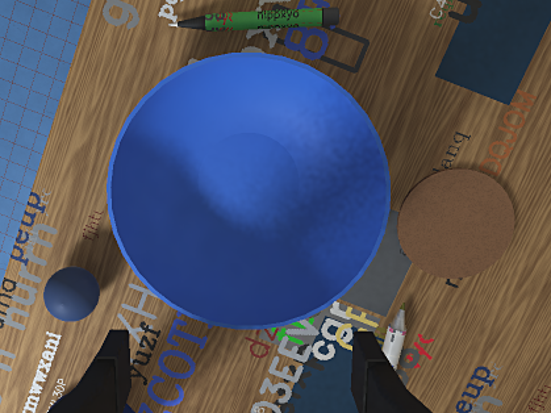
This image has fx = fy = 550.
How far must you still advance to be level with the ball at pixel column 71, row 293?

about 0.236m

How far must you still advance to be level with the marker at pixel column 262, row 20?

about 0.261m

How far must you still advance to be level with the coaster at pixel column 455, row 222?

about 0.262m

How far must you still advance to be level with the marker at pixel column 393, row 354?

about 0.253m

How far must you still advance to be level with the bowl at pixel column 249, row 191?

about 0.268m

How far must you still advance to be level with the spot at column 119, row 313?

about 0.275m

